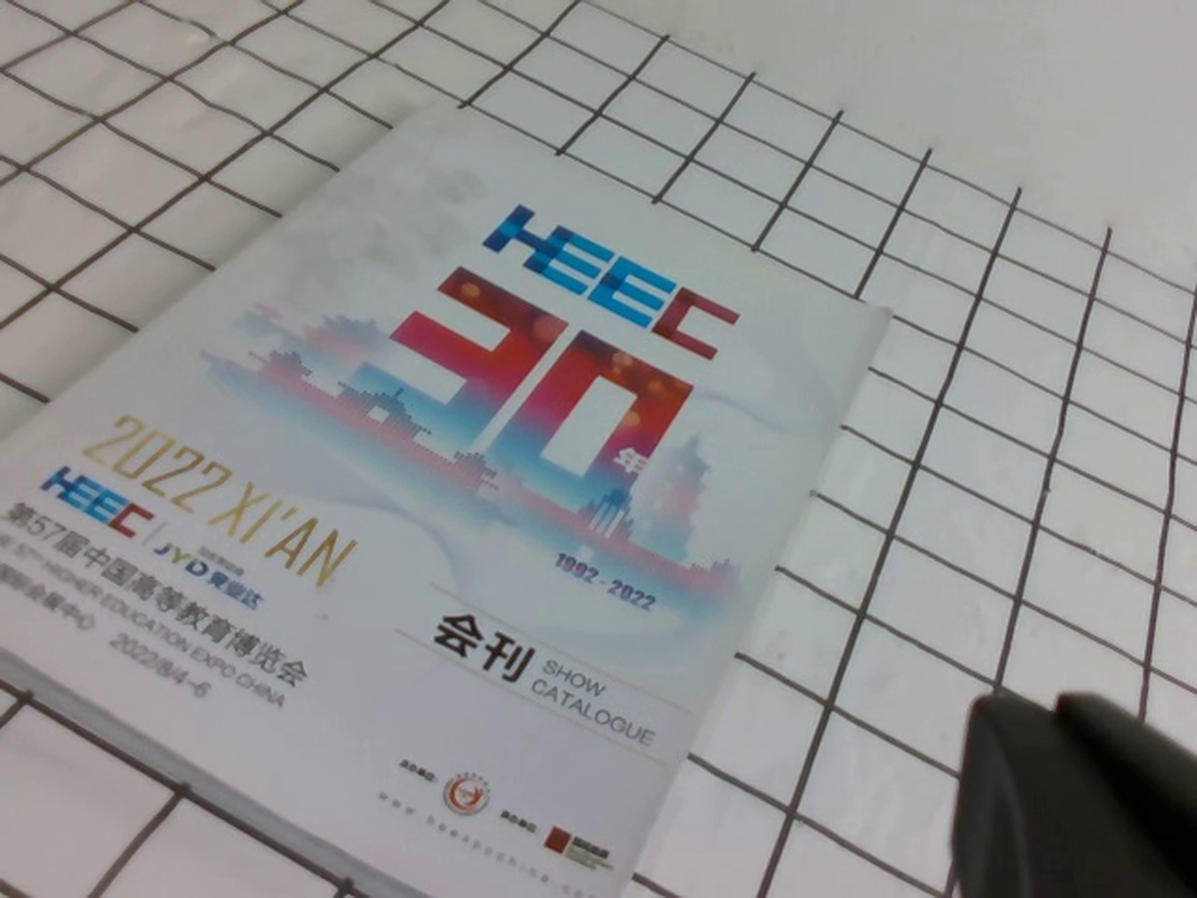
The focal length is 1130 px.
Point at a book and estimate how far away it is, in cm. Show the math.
Location: (401, 541)
Endpoints: (119, 352), (734, 650)
Span in pixels = sqrt((734 - 119)^2 + (650 - 352)^2) = 683 px
Real span: about 21.1 cm
Depth = focal length * real span / span in pixels = 1130 * 21.1 / 683 = 34.9 cm
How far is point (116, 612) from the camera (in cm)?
30.2
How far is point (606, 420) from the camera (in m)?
0.389
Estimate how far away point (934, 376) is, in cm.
46.8
